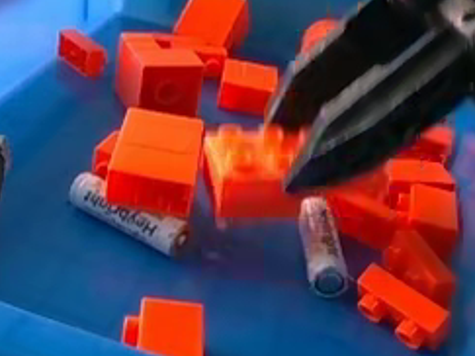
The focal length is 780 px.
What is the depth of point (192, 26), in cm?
43.2
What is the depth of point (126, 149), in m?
0.28
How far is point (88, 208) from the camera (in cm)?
27.9
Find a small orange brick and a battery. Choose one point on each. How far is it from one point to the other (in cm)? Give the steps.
Small orange brick: at (247, 85), depth: about 37.6 cm
Battery: at (159, 231), depth: about 26.6 cm
Offset across the image: about 6.7 cm
Depth offset = 37.6 - 26.6 = 11.0 cm
Straight-line distance = sqrt(offset across the image^2 + depth offset^2) = sqrt(6.7^2 + 11.0^2) = 12.9 cm
